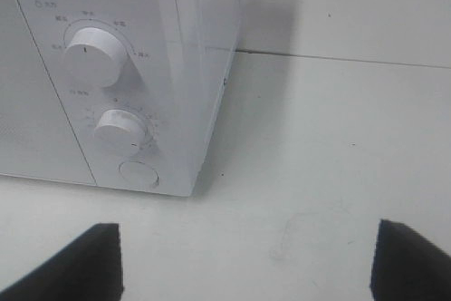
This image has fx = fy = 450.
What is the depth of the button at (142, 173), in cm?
39.2
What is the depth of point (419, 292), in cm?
9.4
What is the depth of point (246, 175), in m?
0.458
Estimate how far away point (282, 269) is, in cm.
38.9
